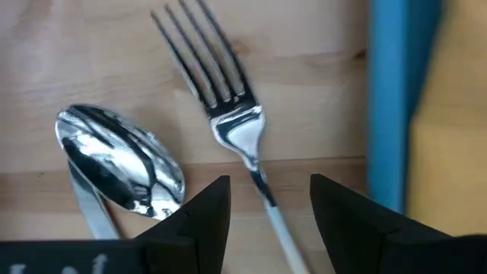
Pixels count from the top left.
Operator: Working left-to-right across the frame, which of the fork at pixel x=233, y=111 and the spoon at pixel x=124, y=160 gets handled last, the fork at pixel x=233, y=111 or the spoon at pixel x=124, y=160?
Robot: the fork
Operator: If the camera were centred on the knife at pixel x=97, y=217 and should pan to centre the fork at pixel x=233, y=111, which pan direction would be an error, left or right?
Robot: left
Operator: Rotate this image 180 degrees: would the fork at pixel x=233, y=111 then appear lower than the knife at pixel x=97, y=217?
Robot: yes
Operator: If I poke the yellow napkin at pixel x=447, y=186 on its right side, will it slide toward the centre of the photo?
Robot: yes
